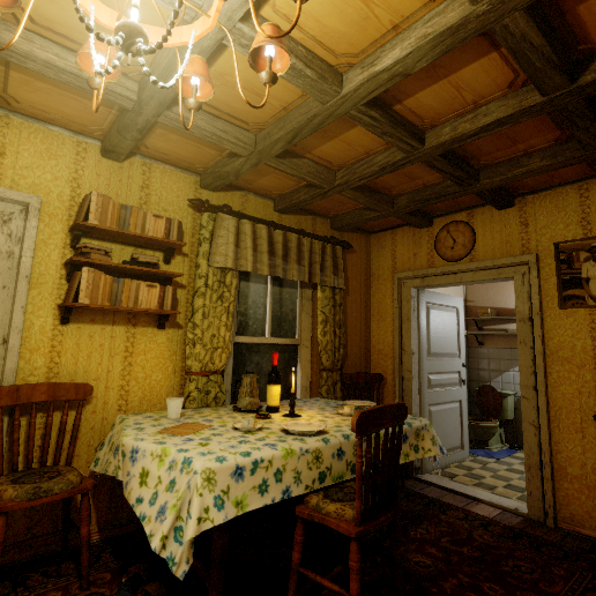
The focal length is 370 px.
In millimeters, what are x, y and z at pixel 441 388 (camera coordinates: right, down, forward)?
(1768, 1110, 4643)

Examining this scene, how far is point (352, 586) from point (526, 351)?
2614 millimetres

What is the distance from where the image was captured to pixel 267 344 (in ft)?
12.4

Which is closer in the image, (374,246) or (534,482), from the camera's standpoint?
(534,482)

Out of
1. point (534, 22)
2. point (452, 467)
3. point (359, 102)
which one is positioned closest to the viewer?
point (534, 22)

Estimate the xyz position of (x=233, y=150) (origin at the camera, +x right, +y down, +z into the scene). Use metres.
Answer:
(-0.48, -1.09, 2.68)

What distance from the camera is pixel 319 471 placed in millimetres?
2123

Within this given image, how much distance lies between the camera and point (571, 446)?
314 centimetres

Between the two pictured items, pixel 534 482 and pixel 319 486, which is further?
pixel 534 482

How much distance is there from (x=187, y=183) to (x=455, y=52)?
228cm

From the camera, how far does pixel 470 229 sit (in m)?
3.93

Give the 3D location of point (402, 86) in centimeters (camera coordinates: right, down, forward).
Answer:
(61, -124, 213)

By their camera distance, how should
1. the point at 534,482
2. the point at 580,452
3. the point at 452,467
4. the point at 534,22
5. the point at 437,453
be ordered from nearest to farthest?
the point at 534,22 < the point at 437,453 < the point at 580,452 < the point at 534,482 < the point at 452,467

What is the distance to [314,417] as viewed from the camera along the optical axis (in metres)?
2.82

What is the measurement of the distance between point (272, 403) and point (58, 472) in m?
1.44

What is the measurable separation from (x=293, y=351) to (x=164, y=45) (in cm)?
316

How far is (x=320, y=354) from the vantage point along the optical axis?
13.1 feet

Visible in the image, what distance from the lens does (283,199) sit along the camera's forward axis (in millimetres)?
3772

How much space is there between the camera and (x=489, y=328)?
626 centimetres

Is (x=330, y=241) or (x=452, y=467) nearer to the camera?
(x=330, y=241)

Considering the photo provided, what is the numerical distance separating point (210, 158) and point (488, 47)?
2076 millimetres

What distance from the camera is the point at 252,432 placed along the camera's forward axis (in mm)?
2283

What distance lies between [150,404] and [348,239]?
2.94 m
